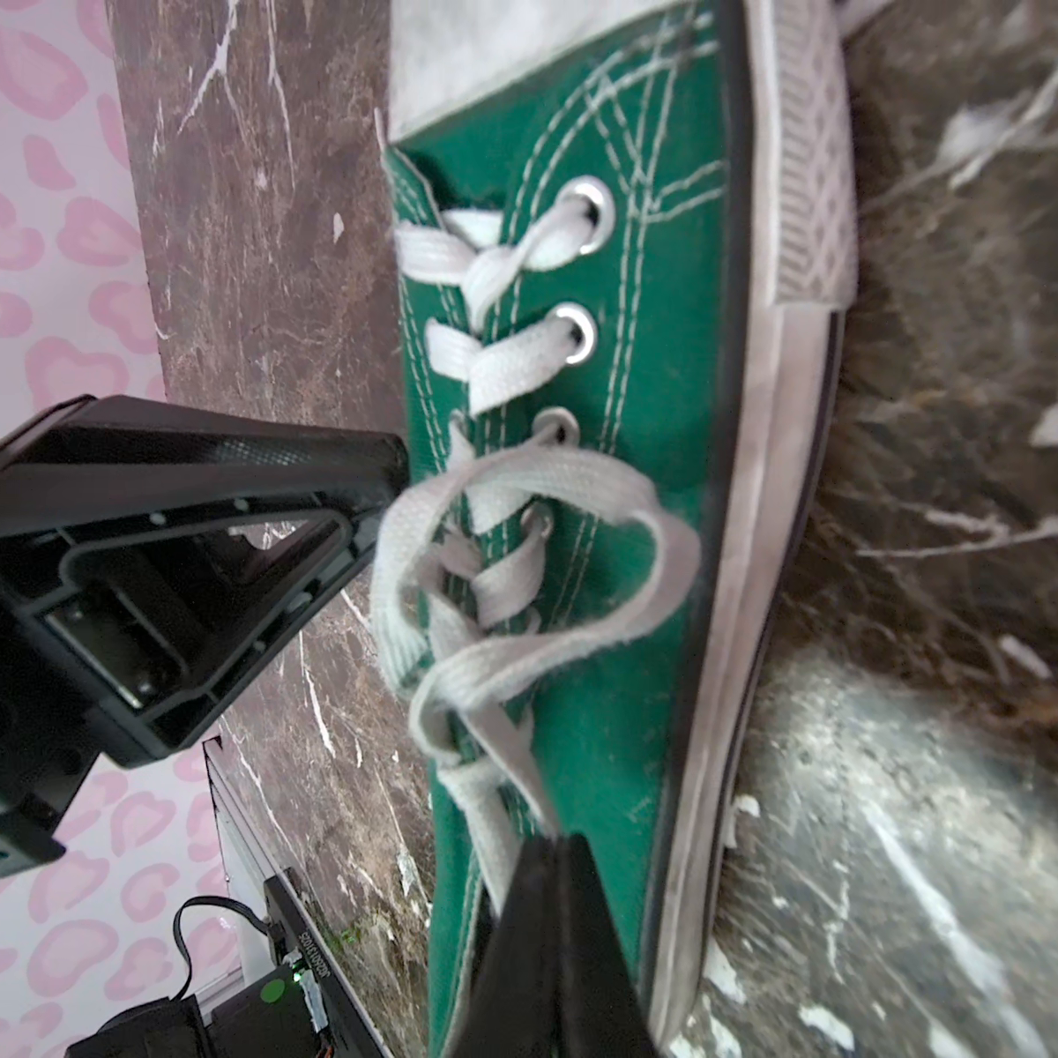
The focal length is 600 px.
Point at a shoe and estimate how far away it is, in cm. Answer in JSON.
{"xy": [618, 152], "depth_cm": 8.6}
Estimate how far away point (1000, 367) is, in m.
0.09
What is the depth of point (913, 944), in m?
0.11
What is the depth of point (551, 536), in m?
0.11
